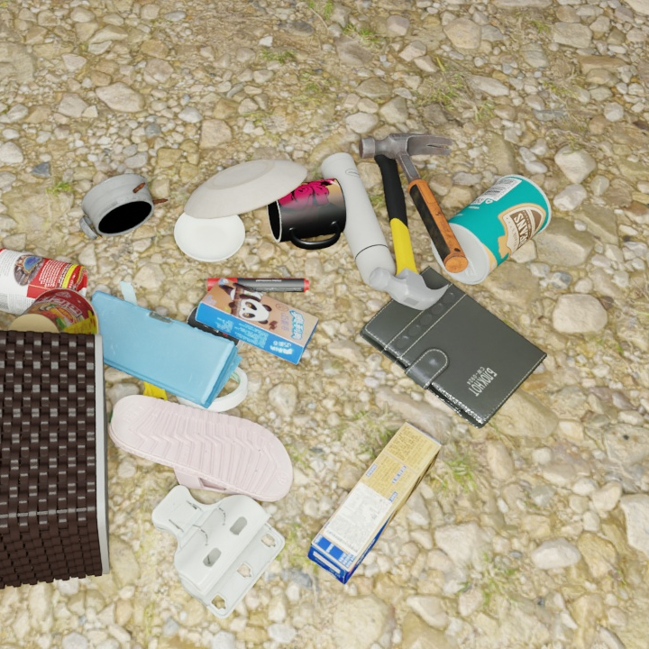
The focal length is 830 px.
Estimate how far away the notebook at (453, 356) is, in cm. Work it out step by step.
Edges: (387, 302), (511, 395)
Physical size ~ 21.4 cm
Size in pixels = sqrt((511 - 387)**2 + (395 - 302)**2) = 155 px
Depth = focal length * physical size / size in pixels = 830 * 21.4 / 155 = 114.6 cm
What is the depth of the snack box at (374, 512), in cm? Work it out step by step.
Edges: (424, 432), (324, 569)
Physical size ~ 20.6 cm
Size in pixels = sqrt((424 - 324)**2 + (569 - 432)**2) = 170 px
Depth = focal length * physical size / size in pixels = 830 * 20.6 / 170 = 100.6 cm
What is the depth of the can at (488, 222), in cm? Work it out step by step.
Edges: (443, 268), (540, 187)
Physical size ~ 18.3 cm
Size in pixels = sqrt((540 - 443)**2 + (268 - 187)**2) = 126 px
Depth = focal length * physical size / size in pixels = 830 * 18.3 / 126 = 120.5 cm
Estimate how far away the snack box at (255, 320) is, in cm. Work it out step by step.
Edges: (206, 282), (315, 328)
Physical size ~ 16.0 cm
Size in pixels = sqrt((315 - 206)**2 + (328 - 282)**2) = 118 px
Depth = focal length * physical size / size in pixels = 830 * 16.0 / 118 = 112.5 cm
